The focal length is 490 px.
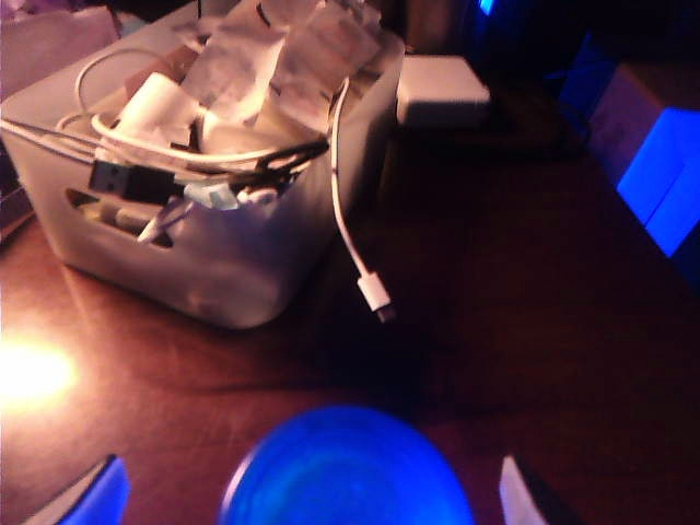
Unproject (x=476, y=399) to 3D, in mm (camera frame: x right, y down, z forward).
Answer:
(60, 69, 254)

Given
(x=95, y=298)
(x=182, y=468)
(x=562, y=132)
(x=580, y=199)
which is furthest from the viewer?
(x=562, y=132)

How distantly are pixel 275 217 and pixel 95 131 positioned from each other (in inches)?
4.97

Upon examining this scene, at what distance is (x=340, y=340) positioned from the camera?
26.9cm

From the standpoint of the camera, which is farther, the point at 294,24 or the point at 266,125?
the point at 294,24

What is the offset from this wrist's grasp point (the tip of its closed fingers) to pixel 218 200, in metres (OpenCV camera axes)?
(-0.048, -0.064, 0.107)

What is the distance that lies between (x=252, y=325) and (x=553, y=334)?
0.17 m

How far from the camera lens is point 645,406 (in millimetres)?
262

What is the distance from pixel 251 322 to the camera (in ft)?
0.86

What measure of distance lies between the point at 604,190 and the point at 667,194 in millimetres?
155

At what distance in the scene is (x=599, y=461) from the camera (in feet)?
0.78

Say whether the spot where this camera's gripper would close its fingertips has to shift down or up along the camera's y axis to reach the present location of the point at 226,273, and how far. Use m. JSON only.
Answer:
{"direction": "up", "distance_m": 0.033}

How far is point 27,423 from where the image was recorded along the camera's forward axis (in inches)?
8.66

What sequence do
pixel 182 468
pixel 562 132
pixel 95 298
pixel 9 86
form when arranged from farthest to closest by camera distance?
pixel 562 132
pixel 9 86
pixel 95 298
pixel 182 468

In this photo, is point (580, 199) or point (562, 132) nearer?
point (580, 199)

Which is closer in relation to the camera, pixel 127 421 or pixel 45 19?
pixel 127 421

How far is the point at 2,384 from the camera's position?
231 millimetres

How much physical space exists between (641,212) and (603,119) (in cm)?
10.4

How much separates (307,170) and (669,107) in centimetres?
37.7

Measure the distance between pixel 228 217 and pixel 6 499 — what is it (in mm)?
144

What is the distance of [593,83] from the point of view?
0.53 metres

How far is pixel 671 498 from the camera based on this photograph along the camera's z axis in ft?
0.75

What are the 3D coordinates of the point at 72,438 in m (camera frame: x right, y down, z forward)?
(-0.126, 0.076, 0.219)

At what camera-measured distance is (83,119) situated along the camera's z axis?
0.27m

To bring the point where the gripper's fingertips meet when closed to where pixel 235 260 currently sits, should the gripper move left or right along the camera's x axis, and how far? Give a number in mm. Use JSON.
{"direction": "left", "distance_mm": 48}

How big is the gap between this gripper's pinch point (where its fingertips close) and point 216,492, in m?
0.14

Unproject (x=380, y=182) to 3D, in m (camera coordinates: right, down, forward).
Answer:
(0.016, -0.061, 0.371)
